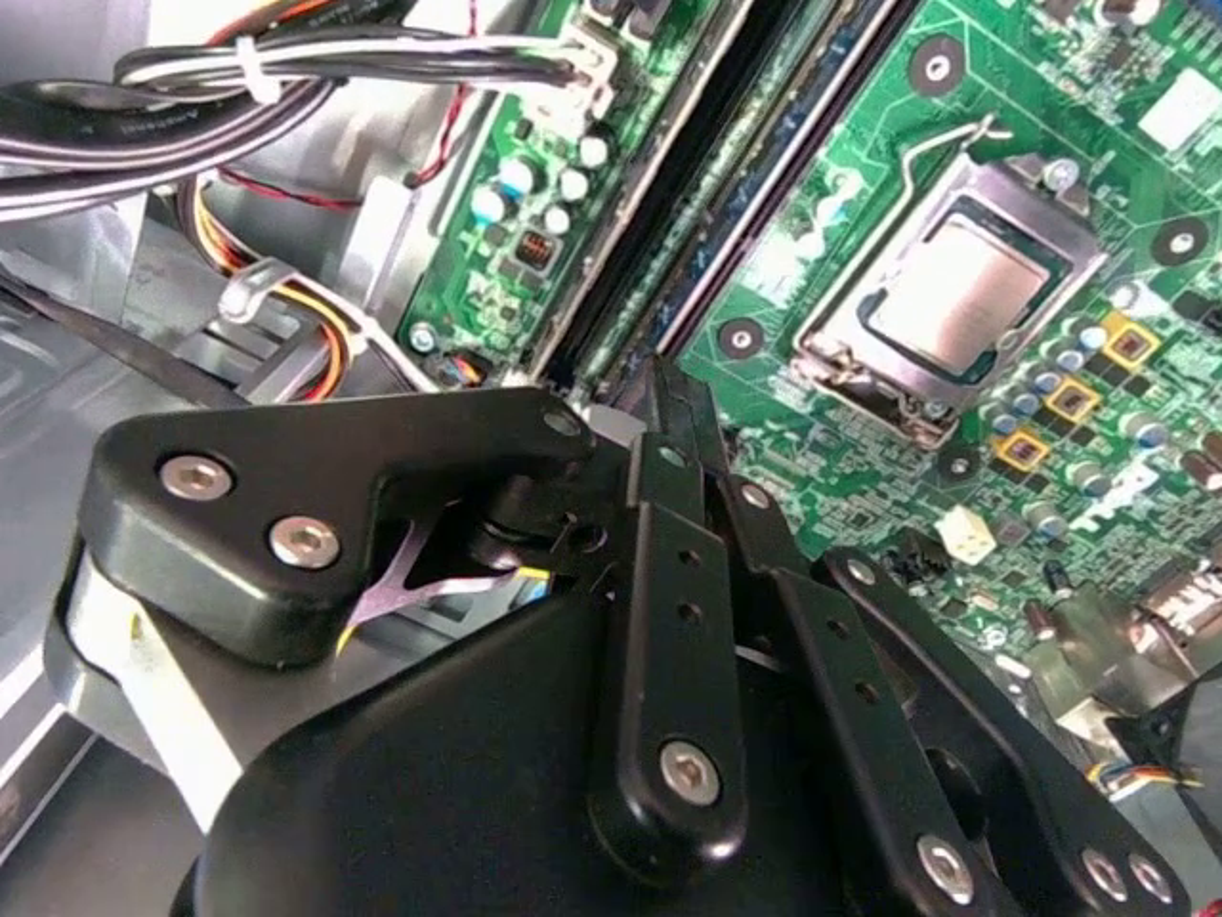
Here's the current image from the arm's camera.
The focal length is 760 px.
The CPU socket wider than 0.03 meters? yes
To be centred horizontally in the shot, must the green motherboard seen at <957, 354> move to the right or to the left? left
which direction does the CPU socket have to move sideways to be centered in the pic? left
